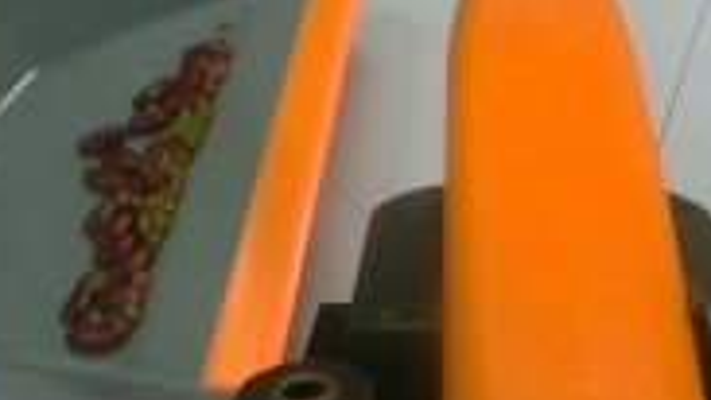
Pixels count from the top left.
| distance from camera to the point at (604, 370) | 3 in |
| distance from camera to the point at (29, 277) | 11 in |
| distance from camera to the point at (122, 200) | 11 in |
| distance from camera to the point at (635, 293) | 3 in |
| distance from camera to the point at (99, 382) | 10 in |
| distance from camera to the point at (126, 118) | 12 in |
